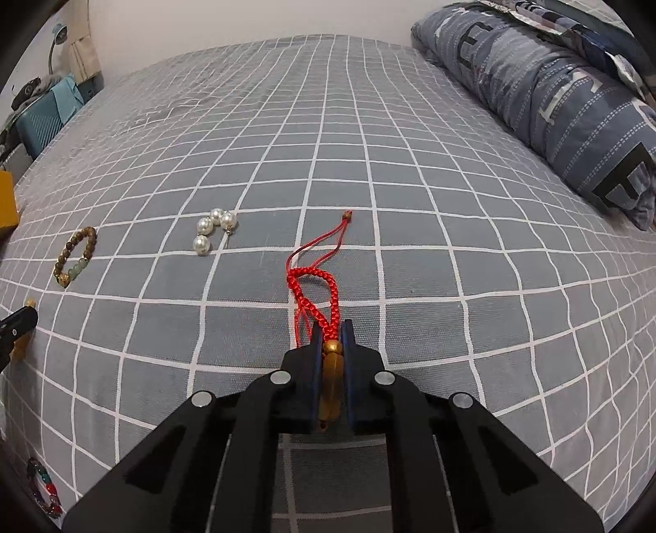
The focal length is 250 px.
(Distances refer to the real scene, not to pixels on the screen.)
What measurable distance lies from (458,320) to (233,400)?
0.119 metres

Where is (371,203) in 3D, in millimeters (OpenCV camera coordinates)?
(27, -47, 181)

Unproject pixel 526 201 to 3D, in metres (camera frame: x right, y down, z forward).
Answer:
(0.200, -0.069, 0.203)

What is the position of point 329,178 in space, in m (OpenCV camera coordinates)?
(-0.005, -0.073, 0.200)

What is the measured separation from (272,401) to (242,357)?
57 millimetres

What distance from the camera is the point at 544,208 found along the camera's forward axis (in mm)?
199

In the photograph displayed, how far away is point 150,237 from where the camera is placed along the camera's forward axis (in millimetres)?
152

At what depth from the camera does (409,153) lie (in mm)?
239

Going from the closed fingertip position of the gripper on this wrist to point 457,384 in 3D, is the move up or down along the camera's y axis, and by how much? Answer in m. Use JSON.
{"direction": "down", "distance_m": 0.024}

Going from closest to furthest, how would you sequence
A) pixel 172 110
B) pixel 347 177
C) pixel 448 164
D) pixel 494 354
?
1. pixel 494 354
2. pixel 347 177
3. pixel 448 164
4. pixel 172 110

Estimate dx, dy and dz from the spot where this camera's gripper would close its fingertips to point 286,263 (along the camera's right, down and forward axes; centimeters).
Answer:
(-2.9, -3.9, 1.6)

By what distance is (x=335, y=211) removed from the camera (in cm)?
17.3

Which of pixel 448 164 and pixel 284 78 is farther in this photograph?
pixel 284 78

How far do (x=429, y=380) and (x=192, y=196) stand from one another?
21.3 cm

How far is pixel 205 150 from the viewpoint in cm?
23.5

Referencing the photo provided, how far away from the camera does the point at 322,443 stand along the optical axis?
9.2 centimetres

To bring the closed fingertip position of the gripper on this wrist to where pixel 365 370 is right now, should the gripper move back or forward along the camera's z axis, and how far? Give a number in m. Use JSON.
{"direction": "back", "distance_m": 0.053}

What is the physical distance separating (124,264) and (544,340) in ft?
0.967

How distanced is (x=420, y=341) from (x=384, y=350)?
0.020 m

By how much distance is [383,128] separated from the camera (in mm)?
284

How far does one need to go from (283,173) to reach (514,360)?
219 millimetres

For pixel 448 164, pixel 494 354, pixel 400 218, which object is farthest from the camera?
pixel 448 164

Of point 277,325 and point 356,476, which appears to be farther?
point 277,325

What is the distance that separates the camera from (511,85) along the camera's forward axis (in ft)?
0.977

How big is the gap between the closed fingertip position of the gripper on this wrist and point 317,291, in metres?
0.026

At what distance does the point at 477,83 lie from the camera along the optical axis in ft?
1.339

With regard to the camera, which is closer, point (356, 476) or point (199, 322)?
point (356, 476)
